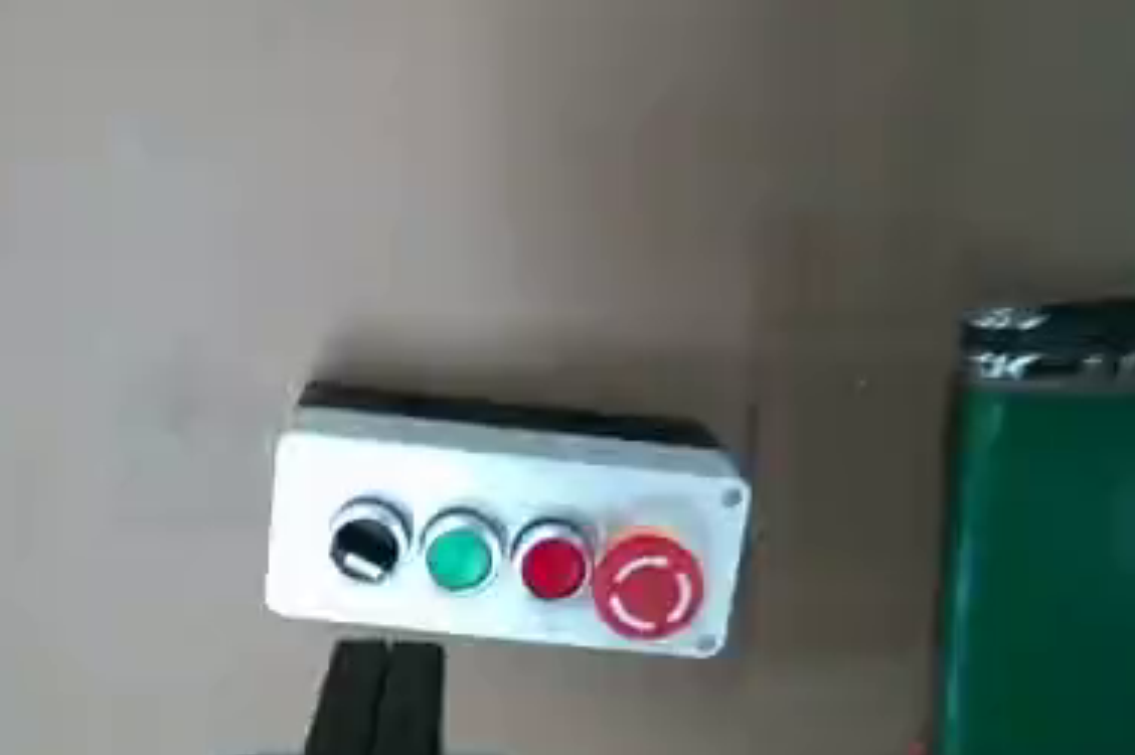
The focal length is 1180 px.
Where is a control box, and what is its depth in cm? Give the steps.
Position in the image: (505, 557)
Edge pixels: (274, 498), (738, 557)
Size in the image = √((738 − 274)² + (557 − 498)²) = 468 px
Physical size ≈ 16.9 cm
Depth = focal length × physical size / size in the image = 1180 × 16.9 / 468 = 42.6 cm
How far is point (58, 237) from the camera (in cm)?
46.4
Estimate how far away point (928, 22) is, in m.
0.448
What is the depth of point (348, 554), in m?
0.400
